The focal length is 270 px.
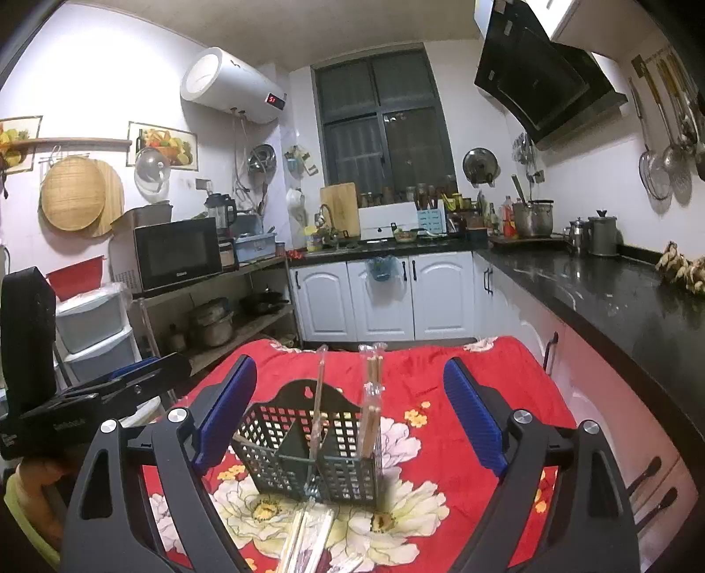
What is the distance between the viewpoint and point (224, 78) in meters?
1.150

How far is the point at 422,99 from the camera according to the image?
75.91 inches

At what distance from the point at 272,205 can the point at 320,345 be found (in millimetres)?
1198

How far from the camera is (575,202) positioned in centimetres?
97.8

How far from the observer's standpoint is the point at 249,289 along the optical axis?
199.5 centimetres

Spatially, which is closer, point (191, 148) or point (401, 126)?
point (191, 148)

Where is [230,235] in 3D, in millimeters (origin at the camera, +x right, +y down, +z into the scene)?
(-670, -301, 1388)

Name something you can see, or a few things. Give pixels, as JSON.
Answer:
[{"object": "basket", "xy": [309, 449]}]

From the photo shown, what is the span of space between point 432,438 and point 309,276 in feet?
5.286

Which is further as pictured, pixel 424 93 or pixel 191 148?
pixel 424 93

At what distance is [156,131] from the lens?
3.622ft

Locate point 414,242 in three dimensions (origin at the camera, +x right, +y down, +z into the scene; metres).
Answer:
(0.443, -0.322, 1.825)

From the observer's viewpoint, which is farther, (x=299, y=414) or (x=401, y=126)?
(x=401, y=126)

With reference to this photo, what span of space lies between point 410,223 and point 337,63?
5.967ft

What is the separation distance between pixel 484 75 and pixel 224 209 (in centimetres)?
164.3

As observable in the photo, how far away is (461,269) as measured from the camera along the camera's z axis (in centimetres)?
157.7

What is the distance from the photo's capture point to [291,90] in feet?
6.908

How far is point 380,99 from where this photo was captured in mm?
2055
